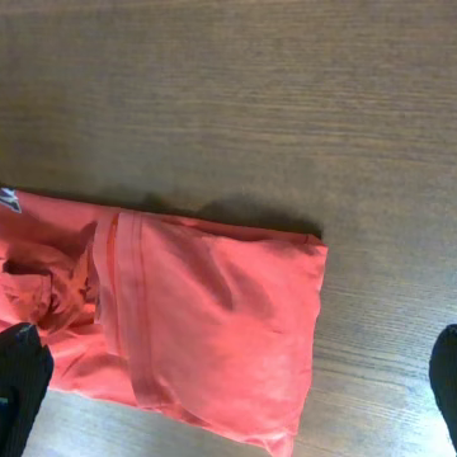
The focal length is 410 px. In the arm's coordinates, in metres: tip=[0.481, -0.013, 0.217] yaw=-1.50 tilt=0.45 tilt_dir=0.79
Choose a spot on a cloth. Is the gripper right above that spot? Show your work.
Cloth: pixel (168, 300)
Spot straight below the gripper: (332, 246)
Gap right in the picture ≈ -0.118 m
Gap up in the picture ≈ -0.043 m
Picture right, in the arm's axes = (cos(yaw), sin(yaw)) = (cos(-1.50), sin(-1.50)) = (0.071, -0.997)
Picture up, in the arm's axes = (-sin(yaw), cos(yaw)) = (0.997, 0.071)
Move = gap right * picture right + gap up * picture up = -0.118 * (0.071, -0.997) + (-0.043) * (0.997, 0.071) = (-0.051, 0.115) m
New position = tip + move = (0.481, -0.013) + (-0.051, 0.115) = (0.430, 0.102) m
Length of the move = sqrt((-0.051)^2 + 0.115^2) = 0.126 m
Lined up (within 0.02 m)? 0.126 >= 0.02, so no
